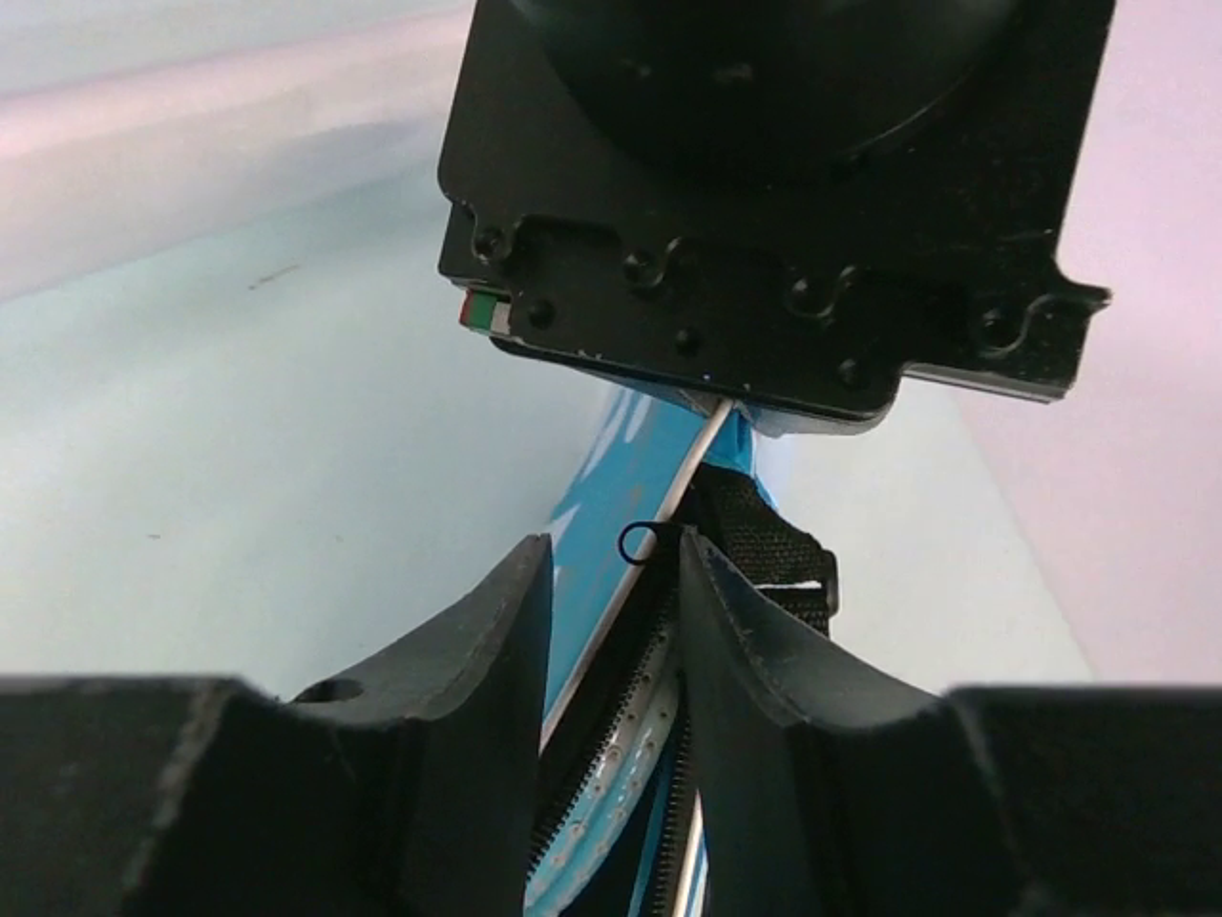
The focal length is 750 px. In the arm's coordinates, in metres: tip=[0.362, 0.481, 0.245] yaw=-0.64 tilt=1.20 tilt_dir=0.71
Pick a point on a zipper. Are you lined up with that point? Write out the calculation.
Zipper: pixel (611, 755)
Where the gripper would land, going straight down: (613, 548)
Gap right in the picture ≈ -0.004 m
Gap up in the picture ≈ -0.039 m
Picture right, in the arm's axes = (cos(yaw), sin(yaw)) = (cos(-0.64), sin(-0.64)) = (0.802, -0.597)
Picture up, in the arm's axes = (-sin(yaw), cos(yaw)) = (0.597, 0.802)
Move = gap right · picture right + gap up · picture up = -0.004 · (0.802, -0.597) + (-0.039) · (0.597, 0.802) = (-0.026, -0.029) m
New position = tip + move = (0.362, 0.481) + (-0.026, -0.029) = (0.336, 0.452) m
Length of the move = √((-0.026)² + (-0.029)²) = 0.039 m
Lined up (within 0.02 m)? 0.039 ≥ 0.02, so no
